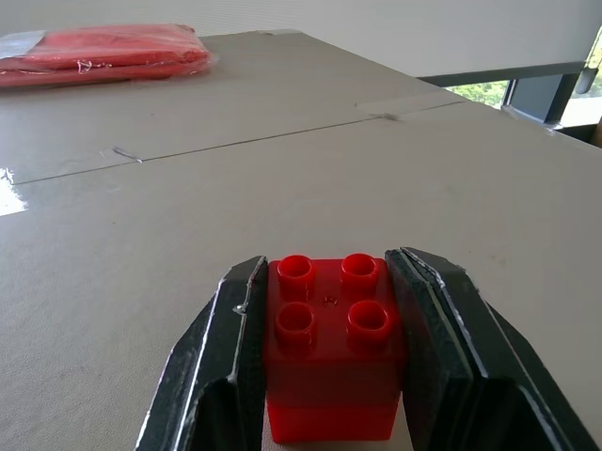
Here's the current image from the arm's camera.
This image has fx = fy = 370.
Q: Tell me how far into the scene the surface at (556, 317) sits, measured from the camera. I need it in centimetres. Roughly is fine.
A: About 12 centimetres.
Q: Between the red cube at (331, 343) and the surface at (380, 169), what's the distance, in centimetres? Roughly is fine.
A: About 15 centimetres apart.
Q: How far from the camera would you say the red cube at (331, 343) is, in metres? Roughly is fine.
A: Looks like 0.07 metres.
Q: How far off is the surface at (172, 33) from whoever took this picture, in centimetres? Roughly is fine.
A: Somewhere near 40 centimetres.
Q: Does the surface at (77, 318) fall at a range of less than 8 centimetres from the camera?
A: No.
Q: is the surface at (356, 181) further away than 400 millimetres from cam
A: No.
